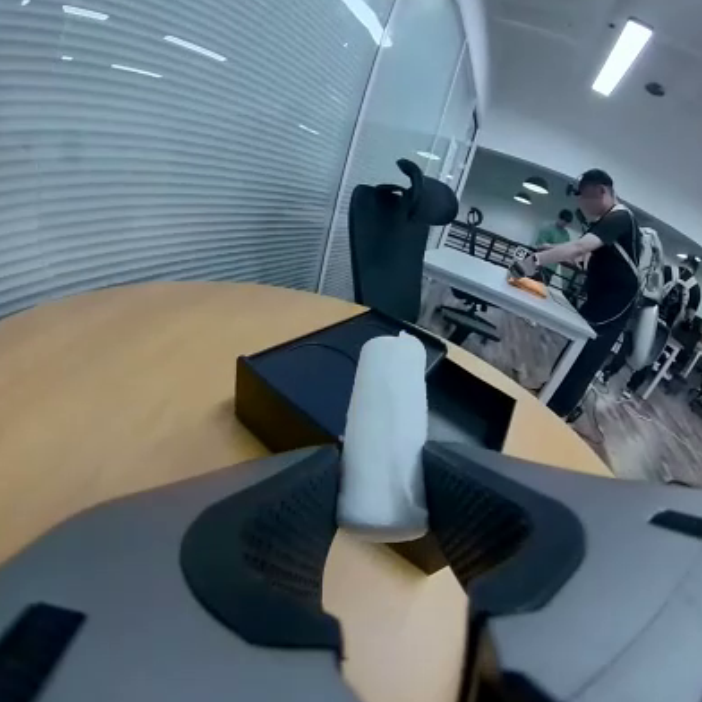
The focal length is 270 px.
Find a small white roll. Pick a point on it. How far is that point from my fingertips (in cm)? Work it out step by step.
Where the fingertips would meet: at (394, 439), depth ≈ 11.0 cm
Small white roll: at (387, 421), depth ≈ 10.1 cm
Ahead = object depth − fingertip depth = 10.1 − 11.0 = -0.9 cm
Right of the fingertips ≈ -0.3 cm
Down from the fingertips ≈ -1.2 cm
Distance = √(ahead² + right² + down²) = √((-0.9)² + (-0.3)² + (-1.2)²) = 1.5 cm
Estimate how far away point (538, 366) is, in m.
2.335
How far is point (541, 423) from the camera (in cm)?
38.5
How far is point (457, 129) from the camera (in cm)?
226.1
